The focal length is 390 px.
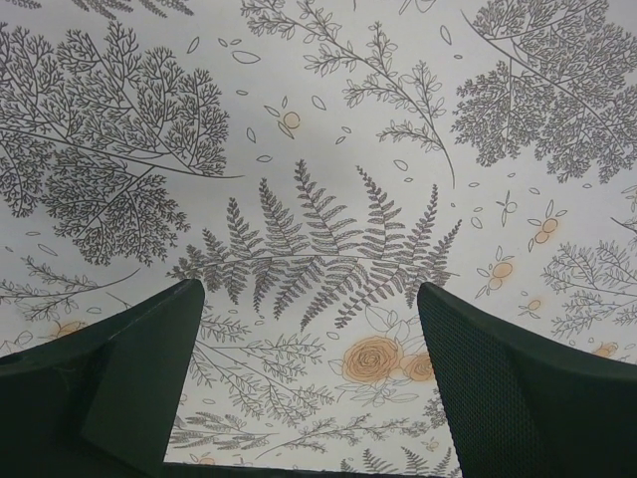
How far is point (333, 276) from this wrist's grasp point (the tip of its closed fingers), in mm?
69

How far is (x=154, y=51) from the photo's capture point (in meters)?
0.154

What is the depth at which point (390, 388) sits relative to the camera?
0.879ft

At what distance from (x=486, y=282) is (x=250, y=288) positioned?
142mm

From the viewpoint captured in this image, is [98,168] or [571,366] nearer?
[571,366]

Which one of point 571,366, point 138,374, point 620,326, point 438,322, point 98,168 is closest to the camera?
point 571,366

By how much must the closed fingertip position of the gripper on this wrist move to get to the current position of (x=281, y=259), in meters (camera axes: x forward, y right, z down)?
(0.057, -0.014, -0.009)

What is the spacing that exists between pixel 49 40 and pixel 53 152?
44 mm

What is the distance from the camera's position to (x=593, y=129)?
202 millimetres

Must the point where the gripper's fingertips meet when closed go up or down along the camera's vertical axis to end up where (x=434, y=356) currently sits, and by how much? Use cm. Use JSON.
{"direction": "down", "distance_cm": 1.9}

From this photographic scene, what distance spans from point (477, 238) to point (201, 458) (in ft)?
0.767

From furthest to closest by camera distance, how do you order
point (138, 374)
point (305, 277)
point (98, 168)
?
point (305, 277)
point (98, 168)
point (138, 374)

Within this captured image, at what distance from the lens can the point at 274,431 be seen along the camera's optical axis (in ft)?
0.881

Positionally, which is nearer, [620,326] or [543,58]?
[543,58]

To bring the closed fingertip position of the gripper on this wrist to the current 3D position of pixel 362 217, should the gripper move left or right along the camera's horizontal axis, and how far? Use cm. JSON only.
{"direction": "right", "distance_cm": 2.8}

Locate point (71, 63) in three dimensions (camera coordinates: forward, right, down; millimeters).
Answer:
(151, -94, -70)

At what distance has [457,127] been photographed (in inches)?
7.44

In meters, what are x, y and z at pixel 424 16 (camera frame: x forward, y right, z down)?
(0.164, 0.048, -0.096)

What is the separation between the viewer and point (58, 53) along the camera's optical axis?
0.149m

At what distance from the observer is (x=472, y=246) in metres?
0.223

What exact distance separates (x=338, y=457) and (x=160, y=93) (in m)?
0.275

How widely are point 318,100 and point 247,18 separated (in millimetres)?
43

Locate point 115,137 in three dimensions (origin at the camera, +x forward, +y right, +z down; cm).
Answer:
(16.6, -8.3, -4.5)

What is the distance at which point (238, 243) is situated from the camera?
7.81 inches

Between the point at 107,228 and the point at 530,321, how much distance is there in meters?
0.262

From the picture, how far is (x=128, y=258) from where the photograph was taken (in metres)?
0.192
